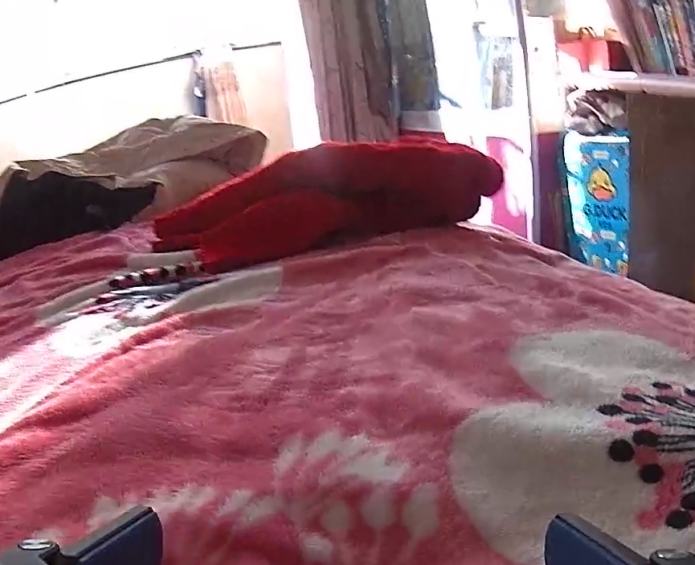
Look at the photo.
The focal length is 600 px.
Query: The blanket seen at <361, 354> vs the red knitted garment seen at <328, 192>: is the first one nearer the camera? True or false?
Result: True.
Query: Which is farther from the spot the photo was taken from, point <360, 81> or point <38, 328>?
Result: point <360, 81>
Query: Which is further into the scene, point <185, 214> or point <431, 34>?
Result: point <431, 34>
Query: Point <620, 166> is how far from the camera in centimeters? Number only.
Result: 123.7
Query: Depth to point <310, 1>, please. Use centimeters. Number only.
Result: 193.1
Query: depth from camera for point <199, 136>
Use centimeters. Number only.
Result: 94.8
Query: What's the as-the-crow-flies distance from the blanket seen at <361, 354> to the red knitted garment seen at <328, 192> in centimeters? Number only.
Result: 27.5
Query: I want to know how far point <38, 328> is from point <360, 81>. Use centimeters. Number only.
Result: 178.8
